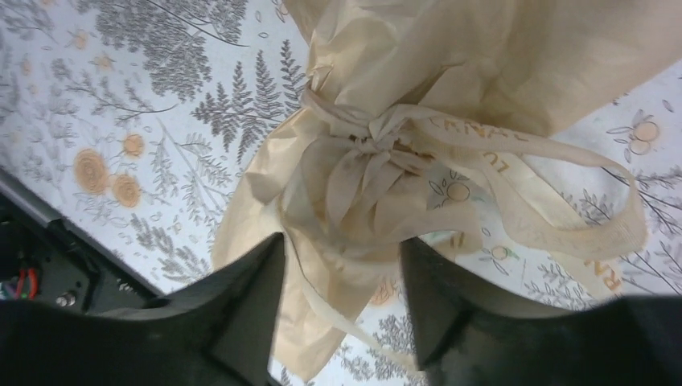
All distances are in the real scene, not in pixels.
Query: Distance from the point at 218,304 to the point at 554,102? Reply in plain English.
Result: The estimated distance from the point at 218,304 to the point at 554,102 is 14.2 centimetres.
Query: What's the z-distance of the point at 87,65 from the camera? Reply in plain English.
Result: The image puts the point at 87,65 at a depth of 27.5 centimetres.
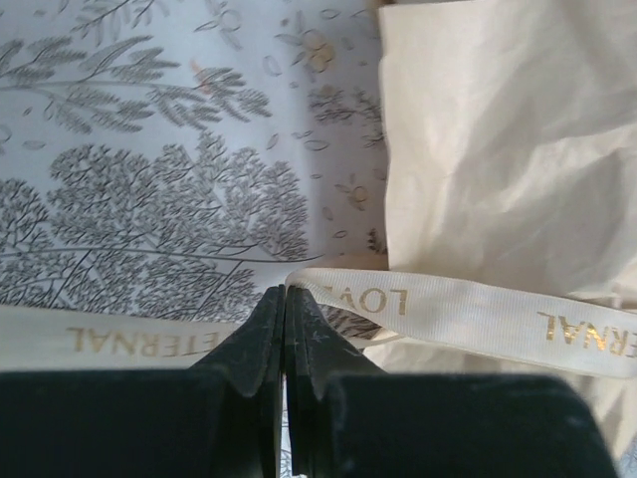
Query: Distance from the point at 481,180 to the point at 27,284? Reply in plain English.
Result: The estimated distance from the point at 481,180 to the point at 27,284 is 17.6 centimetres.
Query: What's the z-distance of the point at 265,194 from the camera? Reply in plain English.
Result: The image puts the point at 265,194 at a depth of 18.9 centimetres.
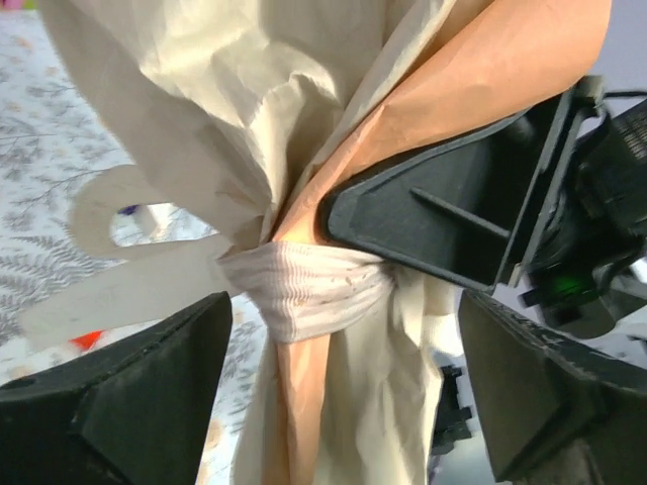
Query: Distance from the point at 362,171 to the point at 592,103? Reply in plain English.
Result: The estimated distance from the point at 362,171 to the point at 592,103 is 10.7 centimetres.
Query: What's the z-distance of the point at 569,315 from the camera? Reply in plain English.
Result: The image puts the point at 569,315 at a depth of 26.1 centimetres.
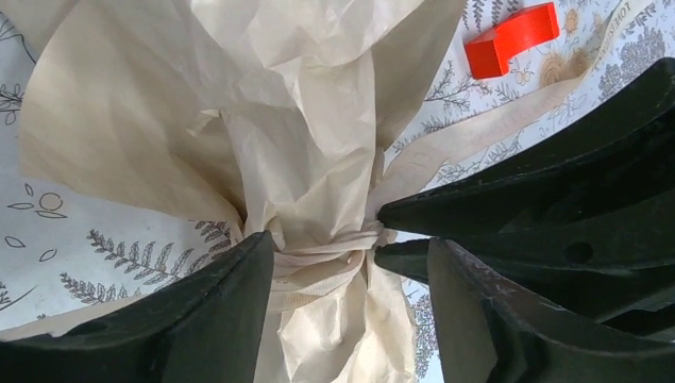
Query: Distance from the point at 488,340 to the point at 15,318? Reply in plain English.
Result: The estimated distance from the point at 488,340 to the point at 15,318 is 18.4 centimetres.
Query: What's the z-distance of the point at 528,31 from the camera? Reply in plain English.
Result: The image puts the point at 528,31 at a depth of 31.9 centimetres.
